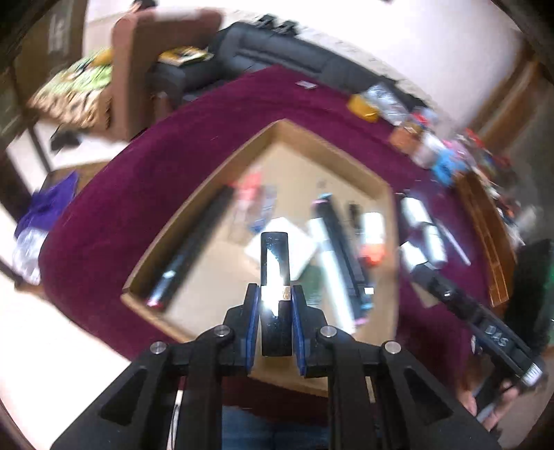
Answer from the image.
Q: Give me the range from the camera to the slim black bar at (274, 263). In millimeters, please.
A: I'd say 119 mm.
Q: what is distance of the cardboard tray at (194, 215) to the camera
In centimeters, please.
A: I'd say 16.9 cm.
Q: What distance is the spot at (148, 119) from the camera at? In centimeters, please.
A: 109.6 cm.
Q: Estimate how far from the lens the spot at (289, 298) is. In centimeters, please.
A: I'd estimate 11.1 cm.
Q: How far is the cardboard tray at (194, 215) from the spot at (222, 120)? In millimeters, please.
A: Best guess: 204 mm.
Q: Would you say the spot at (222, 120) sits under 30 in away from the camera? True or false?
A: True.
